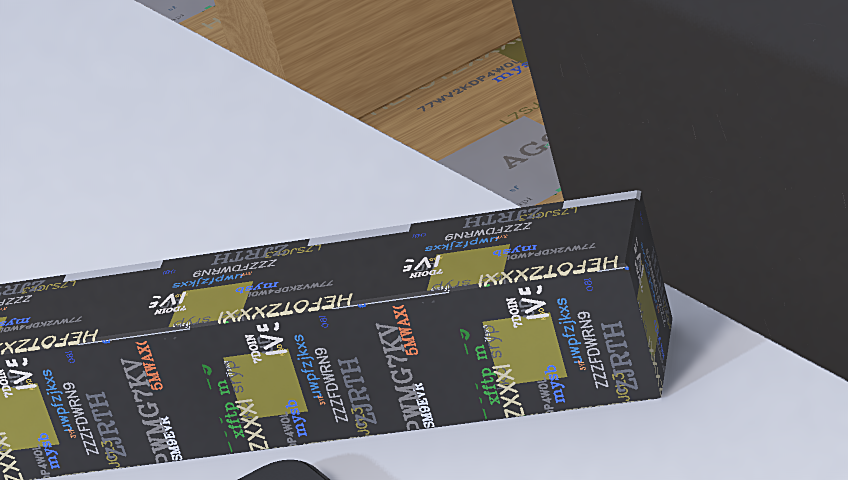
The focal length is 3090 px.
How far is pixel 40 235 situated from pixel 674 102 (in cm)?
35.1

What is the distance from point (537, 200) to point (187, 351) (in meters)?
1.878

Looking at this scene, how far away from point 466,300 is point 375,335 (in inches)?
1.08

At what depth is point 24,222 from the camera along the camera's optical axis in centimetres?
99.4

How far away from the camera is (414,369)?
32.09 inches

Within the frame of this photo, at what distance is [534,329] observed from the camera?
31.62 inches

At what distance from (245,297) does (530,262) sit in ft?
0.259

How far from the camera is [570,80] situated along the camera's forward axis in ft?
4.333

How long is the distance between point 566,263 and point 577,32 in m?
0.507

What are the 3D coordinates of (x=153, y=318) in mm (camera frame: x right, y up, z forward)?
(-72, -21, 827)

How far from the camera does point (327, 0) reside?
2858 mm

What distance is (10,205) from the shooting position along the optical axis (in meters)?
1.008

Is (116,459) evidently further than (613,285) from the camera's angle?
Yes

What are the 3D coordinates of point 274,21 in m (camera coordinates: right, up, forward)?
(-0.137, 0.201, 2.835)

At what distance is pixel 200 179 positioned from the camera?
3.246 feet

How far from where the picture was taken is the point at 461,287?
2.626 ft

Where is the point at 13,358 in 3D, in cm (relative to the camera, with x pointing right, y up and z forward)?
(-11.1, -3.2, 83.2)

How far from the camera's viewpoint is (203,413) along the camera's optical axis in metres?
0.832

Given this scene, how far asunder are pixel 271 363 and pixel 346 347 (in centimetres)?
2.1
